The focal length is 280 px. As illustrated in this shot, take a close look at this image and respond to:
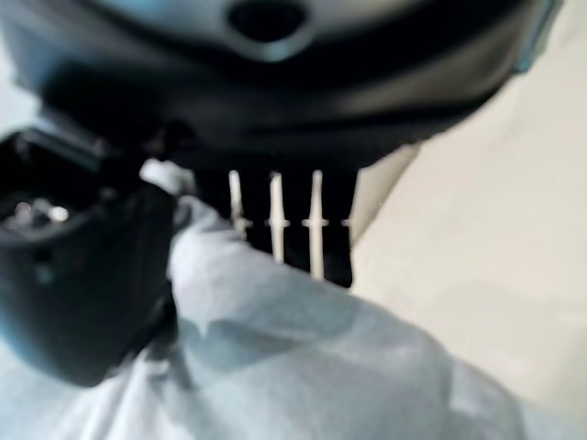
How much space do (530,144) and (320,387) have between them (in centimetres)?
50.2

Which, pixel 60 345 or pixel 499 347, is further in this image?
pixel 499 347

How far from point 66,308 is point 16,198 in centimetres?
2.7

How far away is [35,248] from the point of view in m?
0.056

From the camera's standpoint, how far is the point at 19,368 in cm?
15.8

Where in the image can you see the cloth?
(304, 349)

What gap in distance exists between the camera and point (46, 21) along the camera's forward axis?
0.041 meters

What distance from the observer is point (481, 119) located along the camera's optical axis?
1.773 ft

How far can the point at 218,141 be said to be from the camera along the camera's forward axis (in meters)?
0.068

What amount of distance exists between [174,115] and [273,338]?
3.34 inches

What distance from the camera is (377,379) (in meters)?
0.103

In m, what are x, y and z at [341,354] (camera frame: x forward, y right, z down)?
(0.106, 0.019, 0.048)

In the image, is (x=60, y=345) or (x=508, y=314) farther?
(x=508, y=314)

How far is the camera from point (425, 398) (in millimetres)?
104

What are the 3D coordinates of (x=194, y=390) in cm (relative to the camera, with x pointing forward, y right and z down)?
(10.8, -3.8, 6.3)

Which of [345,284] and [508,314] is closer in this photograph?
[345,284]

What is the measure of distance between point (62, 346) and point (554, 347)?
40.1cm

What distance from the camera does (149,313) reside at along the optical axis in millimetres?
89
